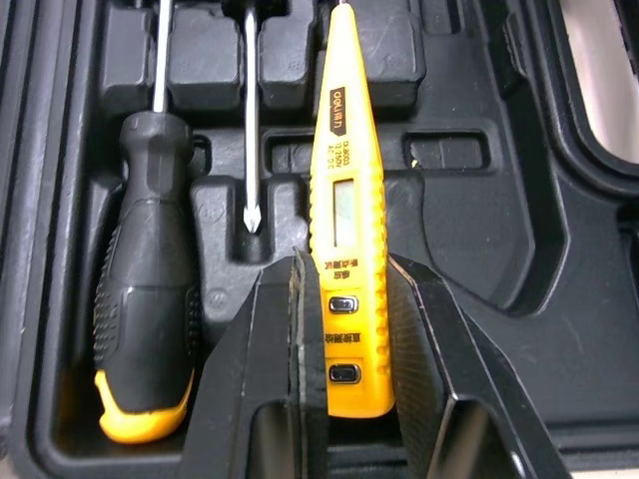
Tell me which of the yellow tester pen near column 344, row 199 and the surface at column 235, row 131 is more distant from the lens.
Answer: surface at column 235, row 131
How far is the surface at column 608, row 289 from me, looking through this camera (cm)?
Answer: 10.5
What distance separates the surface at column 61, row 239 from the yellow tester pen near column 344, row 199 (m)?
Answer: 0.073
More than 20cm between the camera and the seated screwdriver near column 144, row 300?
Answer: no
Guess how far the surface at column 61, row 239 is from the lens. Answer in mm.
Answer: 99
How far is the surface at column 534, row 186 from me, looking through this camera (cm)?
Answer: 11.9
